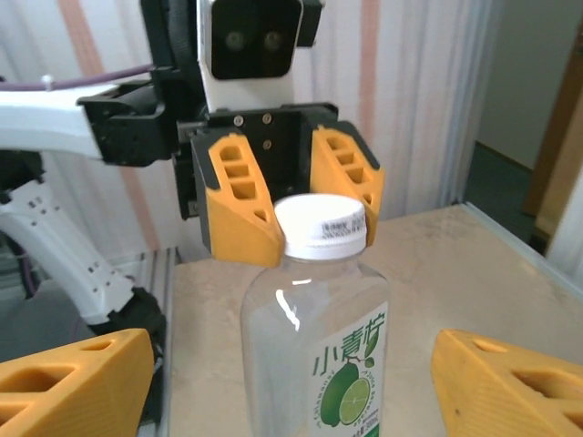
**Question:** camera to the bottle at pixel column 314, row 354 distance pls
[centimeters]
**Answer:** Estimated at 14.2 centimetres.

**Question:** The spot at pixel column 369, row 251 is how far from the camera in centimeters?
**Answer:** Close to 78.4 centimetres.

**Question:** I'd like to know the distance between the spot at pixel column 173, row 277 and the bottle at pixel column 314, row 354. [centimeters]
**Answer:** About 67.5 centimetres, straight-line.

